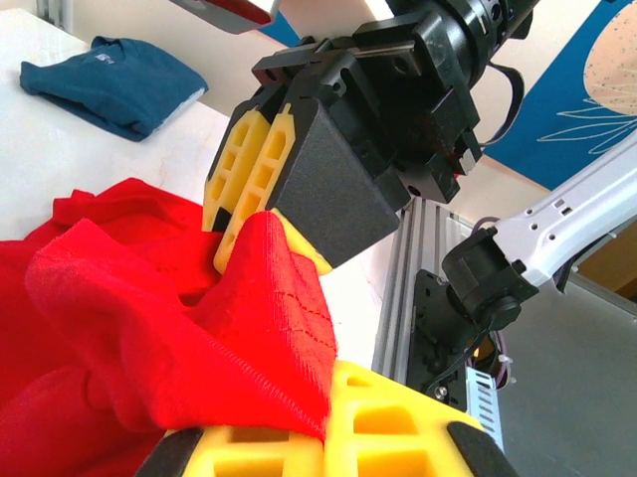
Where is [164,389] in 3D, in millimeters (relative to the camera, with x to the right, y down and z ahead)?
(-25, 25, 63)

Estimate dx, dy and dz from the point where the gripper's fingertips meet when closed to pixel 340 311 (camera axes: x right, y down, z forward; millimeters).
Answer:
(23, 50, 357)

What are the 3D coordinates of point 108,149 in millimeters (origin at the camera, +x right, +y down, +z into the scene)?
(-261, -110, 483)

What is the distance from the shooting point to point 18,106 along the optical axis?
1.548 ft

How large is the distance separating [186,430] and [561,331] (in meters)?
0.68

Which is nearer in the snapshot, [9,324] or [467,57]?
[467,57]

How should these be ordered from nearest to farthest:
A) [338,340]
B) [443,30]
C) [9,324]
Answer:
1. [443,30]
2. [9,324]
3. [338,340]

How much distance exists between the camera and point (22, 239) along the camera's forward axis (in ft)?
1.17

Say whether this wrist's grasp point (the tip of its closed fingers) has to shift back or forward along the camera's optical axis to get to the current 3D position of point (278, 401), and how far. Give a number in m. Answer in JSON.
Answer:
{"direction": "back", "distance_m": 0.031}

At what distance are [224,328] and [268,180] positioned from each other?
0.08 meters

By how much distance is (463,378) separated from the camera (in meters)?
0.45

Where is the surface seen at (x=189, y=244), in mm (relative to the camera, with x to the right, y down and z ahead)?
(-46, 3, 139)

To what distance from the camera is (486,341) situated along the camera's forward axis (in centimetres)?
51.0

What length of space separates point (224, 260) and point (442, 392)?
0.36 meters

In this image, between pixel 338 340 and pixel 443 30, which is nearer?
pixel 443 30

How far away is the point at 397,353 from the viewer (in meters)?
0.44

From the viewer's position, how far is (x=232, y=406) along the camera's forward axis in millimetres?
62

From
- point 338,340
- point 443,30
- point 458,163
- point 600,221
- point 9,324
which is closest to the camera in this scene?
point 443,30

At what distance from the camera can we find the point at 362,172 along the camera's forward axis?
0.452 ft

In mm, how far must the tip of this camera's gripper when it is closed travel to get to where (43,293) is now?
73

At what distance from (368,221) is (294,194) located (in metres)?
0.03

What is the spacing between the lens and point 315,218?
0.13 metres

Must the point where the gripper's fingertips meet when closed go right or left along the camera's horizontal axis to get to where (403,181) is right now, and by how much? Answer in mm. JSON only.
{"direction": "right", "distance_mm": 33}

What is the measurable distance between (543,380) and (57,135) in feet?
2.24

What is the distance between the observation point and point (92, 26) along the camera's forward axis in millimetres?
693

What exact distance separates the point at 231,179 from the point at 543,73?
1.908ft
